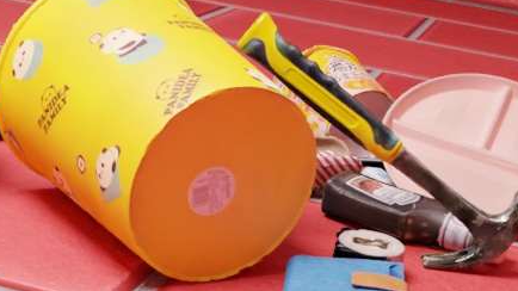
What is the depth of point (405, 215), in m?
1.104
